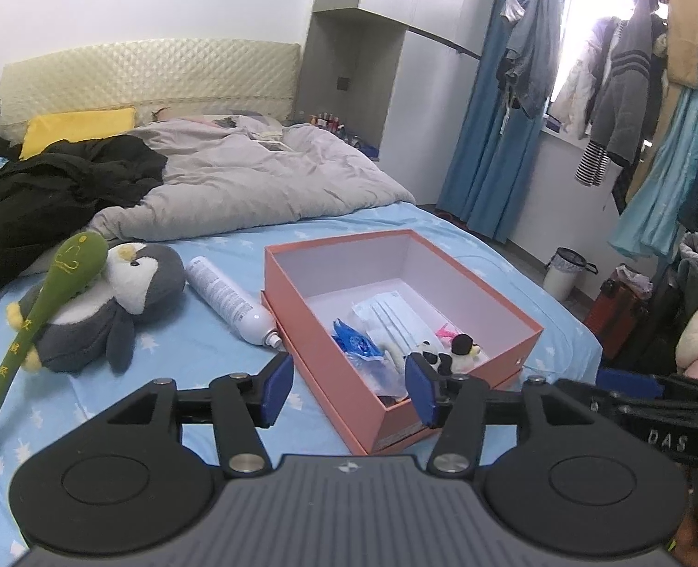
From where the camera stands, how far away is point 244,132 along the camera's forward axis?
119.1 cm

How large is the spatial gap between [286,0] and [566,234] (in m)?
2.332

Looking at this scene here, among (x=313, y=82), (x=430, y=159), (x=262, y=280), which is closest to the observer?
(x=262, y=280)

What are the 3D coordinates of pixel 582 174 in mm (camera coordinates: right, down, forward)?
(1121, -522, 1333)

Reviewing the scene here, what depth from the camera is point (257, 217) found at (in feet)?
2.541

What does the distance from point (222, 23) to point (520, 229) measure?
2.376 m

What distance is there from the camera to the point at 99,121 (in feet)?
4.107

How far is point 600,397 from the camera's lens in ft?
0.481

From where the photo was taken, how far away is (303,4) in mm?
1598

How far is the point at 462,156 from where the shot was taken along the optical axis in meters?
2.342

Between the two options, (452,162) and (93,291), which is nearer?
(93,291)

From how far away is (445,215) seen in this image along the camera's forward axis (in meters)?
2.573

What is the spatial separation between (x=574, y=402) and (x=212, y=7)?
7.182 feet

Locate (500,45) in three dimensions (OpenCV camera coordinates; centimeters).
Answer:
(102.5, -160.9, 176.7)

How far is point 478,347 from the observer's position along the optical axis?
1.817 ft

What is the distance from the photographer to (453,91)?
79.18 inches

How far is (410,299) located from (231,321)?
348mm

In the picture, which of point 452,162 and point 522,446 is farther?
point 452,162

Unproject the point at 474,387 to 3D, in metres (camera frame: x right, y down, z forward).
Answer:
(0.037, 0.031, 0.095)

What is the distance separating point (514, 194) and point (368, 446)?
225.7cm

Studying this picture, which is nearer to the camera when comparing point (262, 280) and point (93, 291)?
point (93, 291)

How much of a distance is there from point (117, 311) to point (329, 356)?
0.324 meters

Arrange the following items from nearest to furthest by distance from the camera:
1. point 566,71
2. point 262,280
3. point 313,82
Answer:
point 262,280
point 566,71
point 313,82
